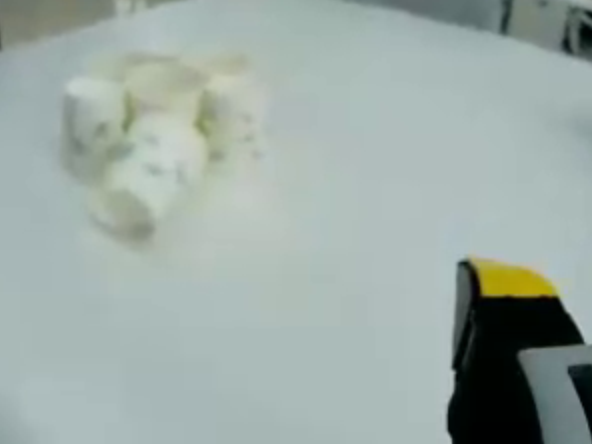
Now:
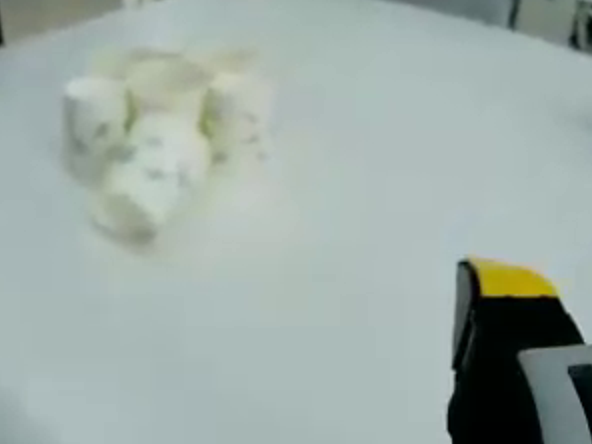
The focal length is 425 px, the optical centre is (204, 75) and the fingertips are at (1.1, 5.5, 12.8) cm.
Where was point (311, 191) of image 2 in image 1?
[305, 189]
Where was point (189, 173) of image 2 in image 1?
[186, 170]
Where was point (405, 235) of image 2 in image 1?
[398, 234]
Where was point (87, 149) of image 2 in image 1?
[86, 148]
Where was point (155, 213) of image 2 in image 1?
[154, 207]
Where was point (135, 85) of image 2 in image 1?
[133, 86]
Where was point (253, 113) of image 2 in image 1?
[248, 113]
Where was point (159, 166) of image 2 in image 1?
[157, 164]
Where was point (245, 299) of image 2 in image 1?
[242, 292]
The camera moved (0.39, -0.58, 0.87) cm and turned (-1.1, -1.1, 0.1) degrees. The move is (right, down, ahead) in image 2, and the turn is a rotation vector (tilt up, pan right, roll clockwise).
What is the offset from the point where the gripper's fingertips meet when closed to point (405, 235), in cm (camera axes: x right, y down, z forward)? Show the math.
Match in image 1: (398, 234)
Lens distortion: too large to triangulate
Depth by eye ~ 29.3 cm
Right of the camera ~ 15.9 cm
Down from the camera ~ 12.6 cm
Offset = (right, down, depth) - fingertips = (15.9, 12.6, 29.3) - (1.1, 5.5, 12.8) = (14.8, 7.1, 16.5) cm
If I closed now, would that point be between the fingertips? no
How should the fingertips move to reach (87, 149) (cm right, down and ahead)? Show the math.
Match in image 1: (86, 148)
Lens distortion: too large to triangulate
Depth by eye ~ 34.5 cm
Right of the camera ~ -9.9 cm
Down from the camera ~ 6.2 cm
Offset = (right, down, depth) - fingertips = (-9.9, 6.2, 34.5) - (1.1, 5.5, 12.8) = (-11.0, 0.7, 21.7) cm
If I closed now, would that point be between the fingertips? no
